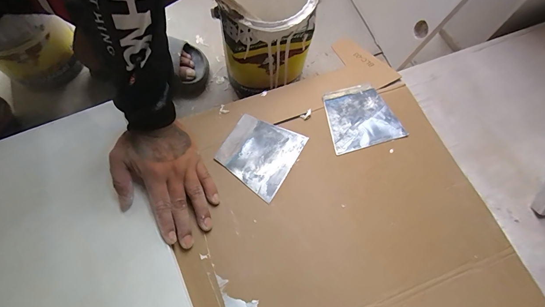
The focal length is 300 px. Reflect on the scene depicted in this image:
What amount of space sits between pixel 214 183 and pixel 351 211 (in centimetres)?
18.8

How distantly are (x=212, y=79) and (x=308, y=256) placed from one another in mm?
428

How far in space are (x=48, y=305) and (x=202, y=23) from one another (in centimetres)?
62.4

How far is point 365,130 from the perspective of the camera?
0.453 m

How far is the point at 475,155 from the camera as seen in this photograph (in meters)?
0.460

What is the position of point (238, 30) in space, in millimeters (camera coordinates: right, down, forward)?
(-53, -189, 460)

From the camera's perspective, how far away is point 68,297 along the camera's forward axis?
0.346 metres

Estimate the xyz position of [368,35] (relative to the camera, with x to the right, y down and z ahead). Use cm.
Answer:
(22.9, -28.1, 73.1)

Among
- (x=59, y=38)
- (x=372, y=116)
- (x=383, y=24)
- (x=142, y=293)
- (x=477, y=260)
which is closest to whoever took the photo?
(x=142, y=293)

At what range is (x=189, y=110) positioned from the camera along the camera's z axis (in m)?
0.617

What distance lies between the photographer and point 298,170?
1.393 ft

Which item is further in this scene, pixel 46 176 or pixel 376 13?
pixel 376 13

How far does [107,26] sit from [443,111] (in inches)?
18.42

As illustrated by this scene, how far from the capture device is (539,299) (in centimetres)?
37.8

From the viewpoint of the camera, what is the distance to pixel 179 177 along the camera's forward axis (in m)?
0.383

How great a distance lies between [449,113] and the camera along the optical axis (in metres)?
0.475

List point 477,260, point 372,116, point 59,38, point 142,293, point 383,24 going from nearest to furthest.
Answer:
point 142,293 < point 477,260 < point 372,116 < point 59,38 < point 383,24

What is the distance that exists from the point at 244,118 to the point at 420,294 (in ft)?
1.057

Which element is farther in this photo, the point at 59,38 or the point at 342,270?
the point at 59,38

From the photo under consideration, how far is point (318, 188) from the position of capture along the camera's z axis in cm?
41.6

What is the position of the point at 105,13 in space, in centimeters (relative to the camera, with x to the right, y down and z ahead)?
(-14.6, -12.2, 25.9)

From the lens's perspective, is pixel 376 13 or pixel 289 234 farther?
pixel 376 13

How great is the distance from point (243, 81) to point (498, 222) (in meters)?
0.456
